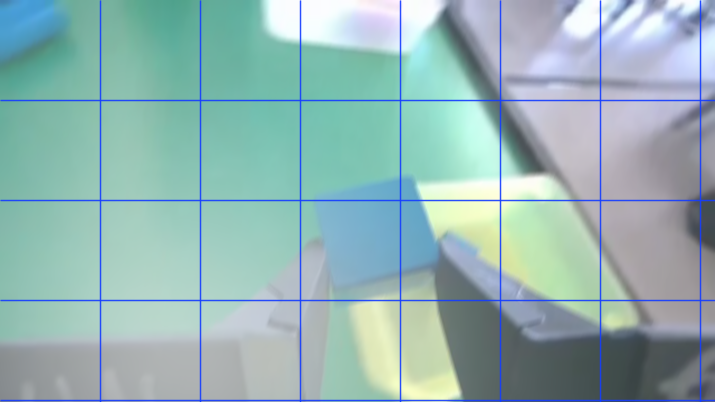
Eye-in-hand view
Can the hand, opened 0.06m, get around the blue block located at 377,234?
Yes
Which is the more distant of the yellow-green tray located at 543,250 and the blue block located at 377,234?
yellow-green tray
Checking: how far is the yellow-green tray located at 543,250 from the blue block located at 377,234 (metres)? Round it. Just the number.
0.26
